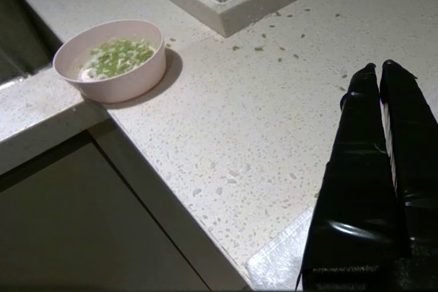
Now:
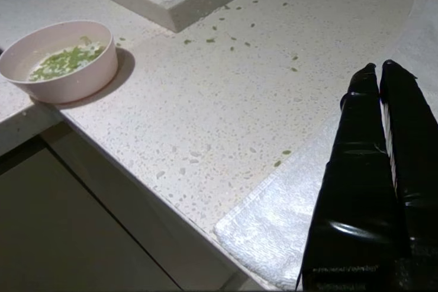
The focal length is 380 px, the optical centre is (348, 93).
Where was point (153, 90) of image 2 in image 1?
[197, 98]
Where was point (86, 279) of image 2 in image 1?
[118, 270]
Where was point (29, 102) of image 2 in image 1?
[80, 99]
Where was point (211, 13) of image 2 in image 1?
[261, 19]
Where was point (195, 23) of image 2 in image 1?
[244, 29]
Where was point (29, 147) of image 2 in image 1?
[76, 141]
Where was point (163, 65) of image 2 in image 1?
[209, 71]
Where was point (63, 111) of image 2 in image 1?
[109, 110]
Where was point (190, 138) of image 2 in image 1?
[230, 154]
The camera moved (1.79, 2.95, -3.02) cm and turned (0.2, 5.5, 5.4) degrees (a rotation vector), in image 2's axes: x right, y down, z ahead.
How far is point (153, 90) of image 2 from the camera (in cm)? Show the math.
Same point in image 1: (197, 98)
Lens distortion: small
Corrected for the turn = (197, 98) rotated by (-0.2, -5.5, -5.4) degrees = (154, 116)
Shift in y = 116 − 90 = 26 px
Pixels from centre = 116 − 93 = 23 px
Depth = (focal length × move down − pixels from centre × move ahead) ÷ shift = (380 × 2.95 − 23 × (-3.02)) ÷ 26 = (1121 − (-69.46)) ÷ 26 = 1190.46 ÷ 26 = 45.8 cm
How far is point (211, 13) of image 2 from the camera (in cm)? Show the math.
Same point in image 1: (261, 19)
Lens distortion: small
Corrected for the turn = (261, 19) rotated by (-0.2, -5.5, -5.4) degrees = (215, 29)
Shift in y = 29 − 13 = 16 px
Pixels from centre = 29 − 93 = -64 px
Depth = (focal length × move down − pixels from centre × move ahead) ÷ shift = (380 × 2.95 − (-64) × (-3.02)) ÷ 16 = (1121 − 193.28) ÷ 16 = 927.72 ÷ 16 = 58.0 cm
